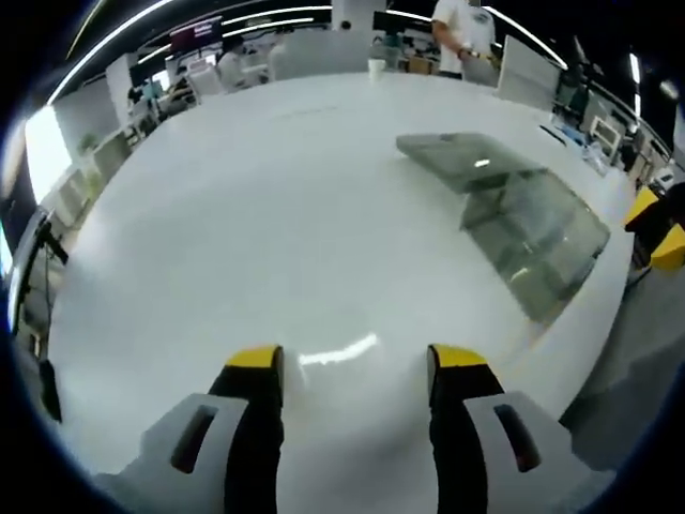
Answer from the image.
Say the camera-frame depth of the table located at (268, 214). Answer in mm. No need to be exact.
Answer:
~206 mm
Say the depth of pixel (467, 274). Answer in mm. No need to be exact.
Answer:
~161 mm
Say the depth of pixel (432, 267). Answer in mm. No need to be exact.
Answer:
~167 mm
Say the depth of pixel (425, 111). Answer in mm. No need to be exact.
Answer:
~409 mm
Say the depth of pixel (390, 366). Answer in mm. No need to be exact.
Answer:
~123 mm
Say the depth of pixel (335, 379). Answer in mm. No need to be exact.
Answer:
~118 mm
